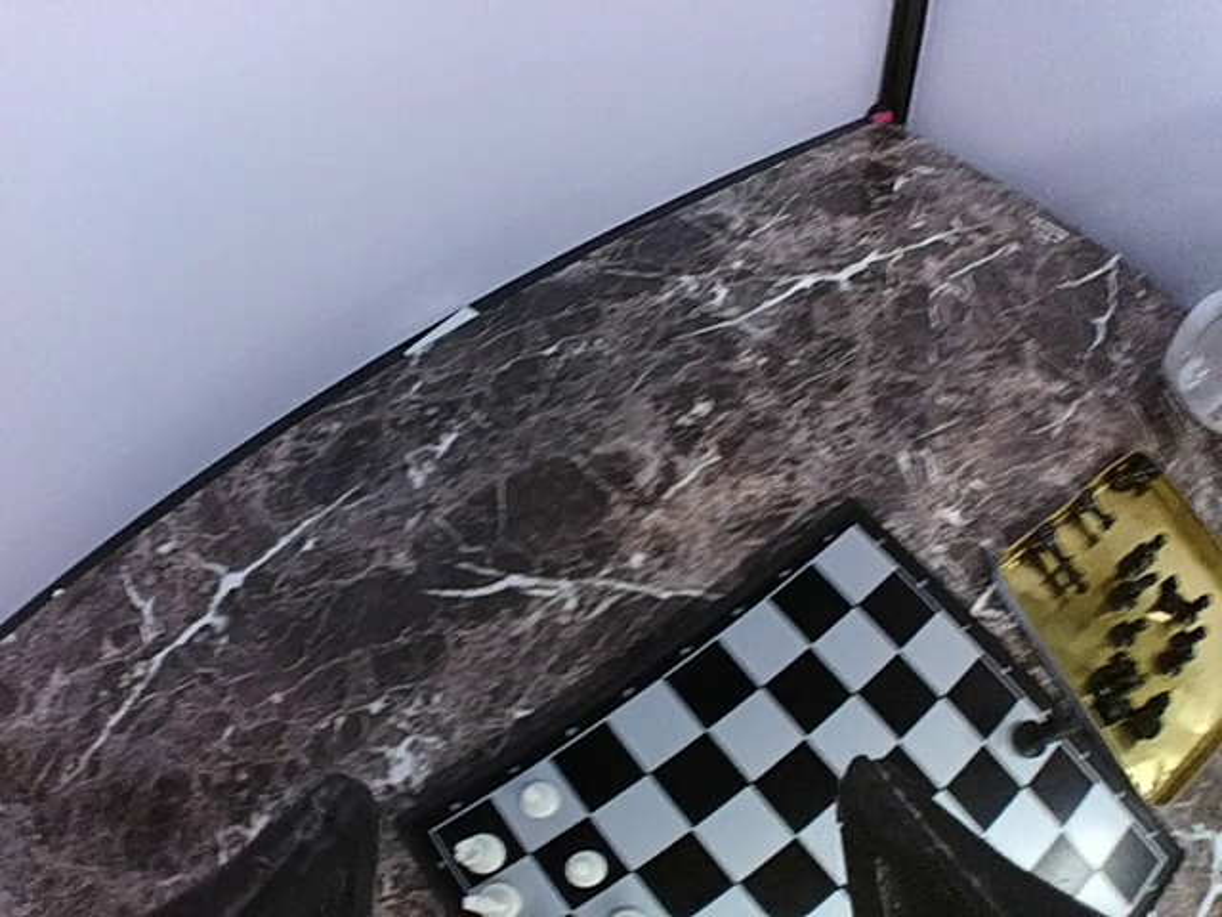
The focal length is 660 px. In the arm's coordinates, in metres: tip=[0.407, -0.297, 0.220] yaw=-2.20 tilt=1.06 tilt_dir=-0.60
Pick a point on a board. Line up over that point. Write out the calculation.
Board: at (697, 774)
Going straight down, the gripper lands at: (637, 854)
Offset right in the picture ≈ 0.028 m
Offset up in the picture ≈ 0.035 m
Picture right, in the arm's axes = (cos(yaw), sin(yaw)) = (cos(-2.20), sin(-2.20)) = (-0.589, -0.808)
Picture up, in the arm's axes = (-sin(yaw), cos(yaw)) = (0.808, -0.589)
Move = offset right * picture right + offset up * picture up = 0.028 * (-0.589, -0.808) + 0.035 * (0.808, -0.589) = (0.012, -0.043) m
New position = tip + move = (0.407, -0.297) + (0.012, -0.043) = (0.419, -0.340) m
Length of the move = sqrt(0.012^2 + (-0.043)^2) = 0.045 m
Lined up already (within 0.02 m)? 0.045 >= 0.02, so no
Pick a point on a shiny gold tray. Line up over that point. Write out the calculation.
Shiny gold tray: at (1135, 495)
Going straight down, the gripper lands at: (637, 854)
Offset right in the picture ≈ 0.337 m
Offset up in the picture ≈ 0.161 m
Picture right, in the arm's axes = (cos(yaw), sin(yaw)) = (cos(-2.20), sin(-2.20)) = (-0.589, -0.808)
Picture up, in the arm's axes = (-sin(yaw), cos(yaw)) = (0.808, -0.589)
Move = offset right * picture right + offset up * picture up = 0.337 * (-0.589, -0.808) + 0.161 * (0.808, -0.589) = (-0.068, -0.367) m
New position = tip + move = (0.407, -0.297) + (-0.068, -0.367) = (0.339, -0.664) m
Length of the move = sqrt((-0.068)^2 + (-0.367)^2) = 0.373 m
Lined up already (within 0.02 m)? 0.373 >= 0.02, so no
